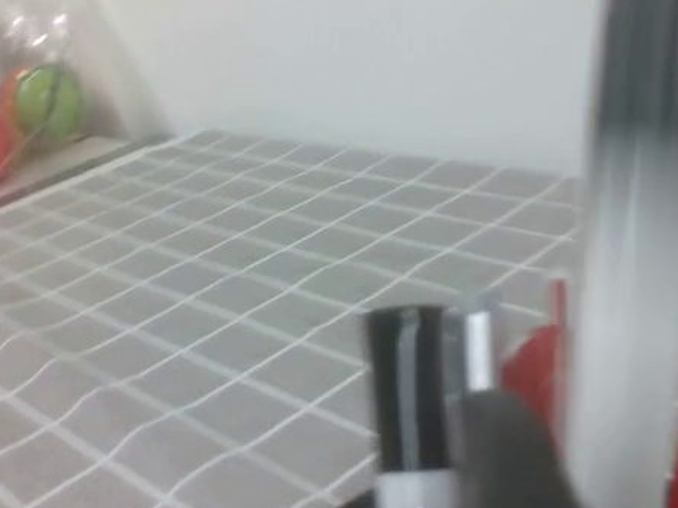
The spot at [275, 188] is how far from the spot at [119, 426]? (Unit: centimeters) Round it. 33 cm
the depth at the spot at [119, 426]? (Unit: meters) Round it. 0.43 m
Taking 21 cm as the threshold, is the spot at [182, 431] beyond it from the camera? yes
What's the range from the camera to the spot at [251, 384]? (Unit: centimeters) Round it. 46 cm
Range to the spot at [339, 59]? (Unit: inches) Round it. 30 in
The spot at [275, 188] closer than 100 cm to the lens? yes
